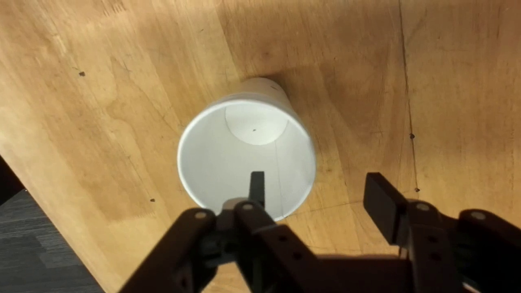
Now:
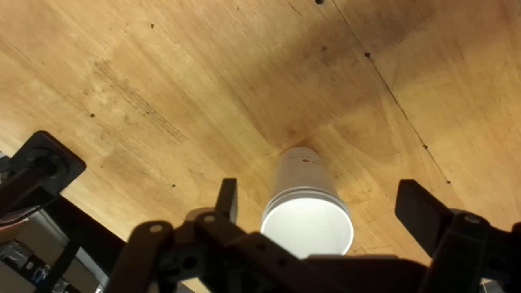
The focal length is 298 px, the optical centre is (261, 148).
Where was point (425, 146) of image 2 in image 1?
[412, 136]
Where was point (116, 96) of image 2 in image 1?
out of view
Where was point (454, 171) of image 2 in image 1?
[428, 179]
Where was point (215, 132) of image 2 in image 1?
[167, 14]
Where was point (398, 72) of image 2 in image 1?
[423, 23]
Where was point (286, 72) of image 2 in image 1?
out of view
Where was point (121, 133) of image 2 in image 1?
out of view
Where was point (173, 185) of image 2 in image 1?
[82, 73]
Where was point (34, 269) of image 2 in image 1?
out of view
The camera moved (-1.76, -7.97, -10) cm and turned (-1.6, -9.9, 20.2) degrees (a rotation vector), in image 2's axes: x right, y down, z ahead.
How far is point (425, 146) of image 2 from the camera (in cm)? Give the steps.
Same point in image 1: (412, 136)
Lens distortion: small
Without the rotation = (412, 136) rotated by (1.6, 9.9, -20.2) degrees = (466, 59)
Disparity in y = 59 − 146 = -87 px
Pixels from centre = 59 − 148 = -89 px
Depth = (focal length × move down − pixels from centre × move ahead) / disparity = (298 × (-7.97) − (-89) × (-10)) / (-87) = (-2375.06 − 890) / (-87) = -3265.06 / (-87) = 37.5 cm
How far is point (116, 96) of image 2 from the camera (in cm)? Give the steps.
Same point in image 1: out of view, so can't triangulate
Estimated depth ≈ 36.6 cm
